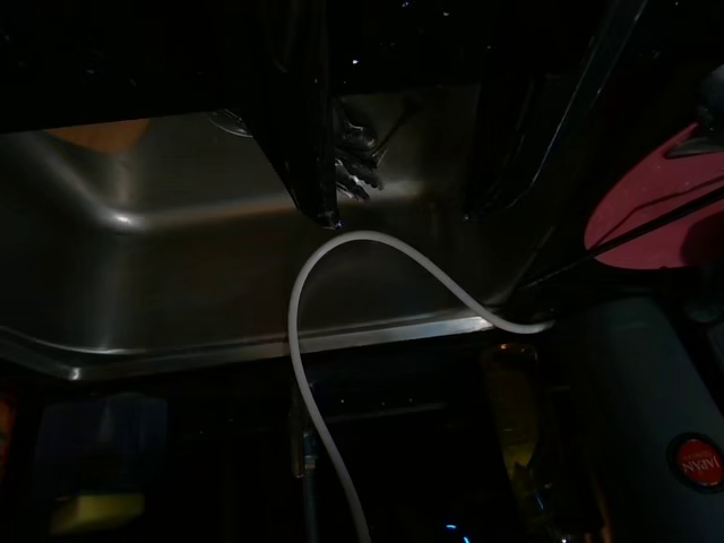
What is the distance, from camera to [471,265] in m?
0.506

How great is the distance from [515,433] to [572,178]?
35.1 cm

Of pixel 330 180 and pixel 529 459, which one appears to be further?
pixel 529 459

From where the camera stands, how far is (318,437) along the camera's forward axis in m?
0.505

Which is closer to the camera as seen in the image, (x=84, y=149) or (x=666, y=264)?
(x=666, y=264)

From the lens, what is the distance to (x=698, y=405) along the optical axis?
393 millimetres

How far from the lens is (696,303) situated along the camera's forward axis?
0.470 meters

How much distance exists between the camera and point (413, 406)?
58.6cm

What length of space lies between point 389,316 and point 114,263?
1.098 ft

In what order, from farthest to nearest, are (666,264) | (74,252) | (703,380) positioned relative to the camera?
(74,252) > (703,380) > (666,264)

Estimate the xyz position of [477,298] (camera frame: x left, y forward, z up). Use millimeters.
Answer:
(-133, 500, -21)

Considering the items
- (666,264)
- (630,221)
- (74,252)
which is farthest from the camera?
(74,252)

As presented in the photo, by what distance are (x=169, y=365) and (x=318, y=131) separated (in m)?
0.504

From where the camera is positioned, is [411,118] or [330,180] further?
[411,118]

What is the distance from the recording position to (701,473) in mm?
366

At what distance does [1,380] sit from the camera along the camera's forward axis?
17.43 inches

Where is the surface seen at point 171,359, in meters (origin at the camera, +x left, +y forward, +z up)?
(0.218, 0.512, -0.093)

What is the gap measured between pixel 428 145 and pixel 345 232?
146mm

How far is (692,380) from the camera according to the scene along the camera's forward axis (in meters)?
0.409

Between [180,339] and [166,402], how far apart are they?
10.9 centimetres

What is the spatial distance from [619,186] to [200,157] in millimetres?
430

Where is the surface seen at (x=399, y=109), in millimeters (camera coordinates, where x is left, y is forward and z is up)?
(-45, 492, 189)

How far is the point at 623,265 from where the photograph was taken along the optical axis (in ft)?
1.147
